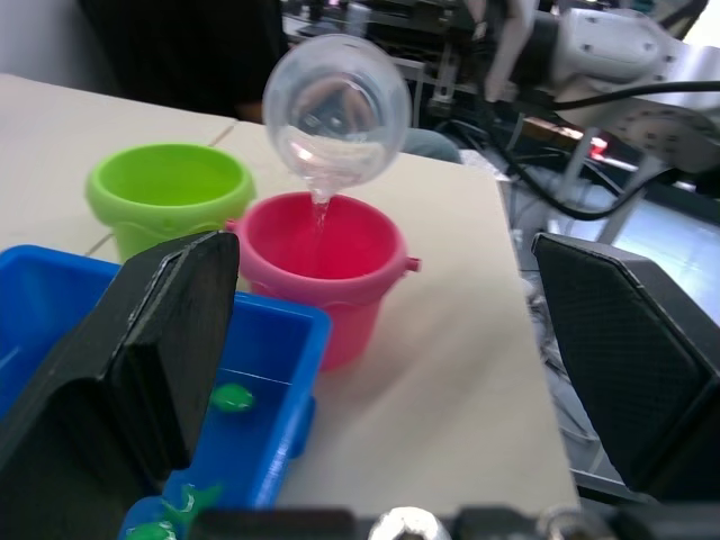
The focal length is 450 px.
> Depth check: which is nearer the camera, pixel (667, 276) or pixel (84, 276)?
pixel (667, 276)
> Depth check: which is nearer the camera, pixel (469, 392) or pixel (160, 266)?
pixel (160, 266)
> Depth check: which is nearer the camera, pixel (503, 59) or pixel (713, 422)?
pixel (713, 422)
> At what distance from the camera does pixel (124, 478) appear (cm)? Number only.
6.3
